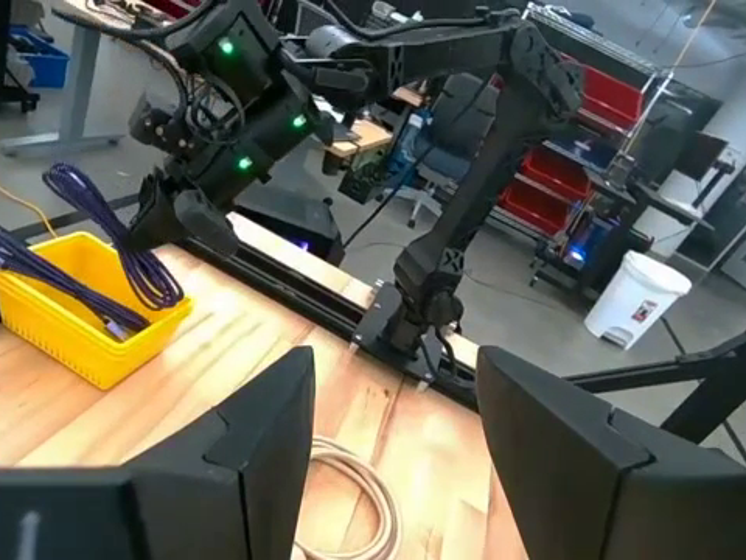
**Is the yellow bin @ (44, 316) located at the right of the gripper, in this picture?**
Nope

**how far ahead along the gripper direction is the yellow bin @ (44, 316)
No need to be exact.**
31 cm

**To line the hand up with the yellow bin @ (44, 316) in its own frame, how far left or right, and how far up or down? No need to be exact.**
29 cm left / 12 cm down

